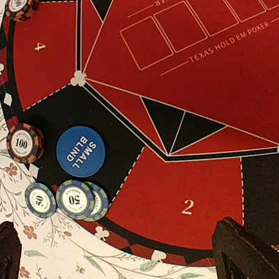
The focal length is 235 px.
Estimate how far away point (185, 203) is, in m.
0.19
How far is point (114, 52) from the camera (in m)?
0.22
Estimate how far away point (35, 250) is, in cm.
22.6
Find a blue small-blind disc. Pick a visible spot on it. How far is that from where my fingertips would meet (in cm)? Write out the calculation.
Where the fingertips would meet: at (116, 235), depth ≈ 9.3 cm
Blue small-blind disc: at (80, 152), depth ≈ 21.5 cm
Ahead = object depth − fingertip depth = 21.5 − 9.3 = 12.2 cm
Right of the fingertips ≈ -3.1 cm
Down from the fingertips ≈ -1.9 cm
Distance = √(ahead² + right² + down²) = √(12.2² + (-3.1)² + (-1.9)²) = 12.7 cm
